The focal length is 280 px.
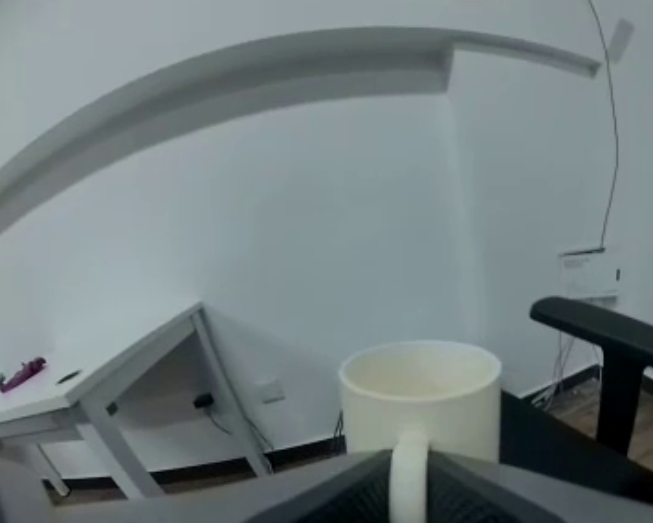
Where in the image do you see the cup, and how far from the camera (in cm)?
[420, 389], 12.2 cm

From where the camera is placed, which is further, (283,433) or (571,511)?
(283,433)

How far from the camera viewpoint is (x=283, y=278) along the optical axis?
3.020ft

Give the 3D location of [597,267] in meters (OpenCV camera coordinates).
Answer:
(0.967, -0.027, 0.705)

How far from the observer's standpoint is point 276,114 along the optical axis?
2.832 feet

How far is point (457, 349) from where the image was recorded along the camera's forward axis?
0.12m

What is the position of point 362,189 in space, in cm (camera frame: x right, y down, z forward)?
(10.6, -22.7, 88.1)

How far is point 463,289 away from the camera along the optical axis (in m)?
0.90

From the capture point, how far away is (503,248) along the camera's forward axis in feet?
2.70

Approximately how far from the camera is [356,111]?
85.4 cm

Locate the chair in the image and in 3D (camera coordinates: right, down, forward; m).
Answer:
[576, 448], at (0.331, 0.252, 0.218)

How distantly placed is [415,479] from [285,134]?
935mm

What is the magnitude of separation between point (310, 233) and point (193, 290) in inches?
17.11

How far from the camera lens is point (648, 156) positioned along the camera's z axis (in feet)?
1.74

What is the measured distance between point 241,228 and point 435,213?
625 mm

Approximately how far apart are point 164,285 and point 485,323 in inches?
44.46

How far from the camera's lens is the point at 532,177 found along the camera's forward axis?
0.77 meters

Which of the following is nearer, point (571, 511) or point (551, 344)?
point (571, 511)
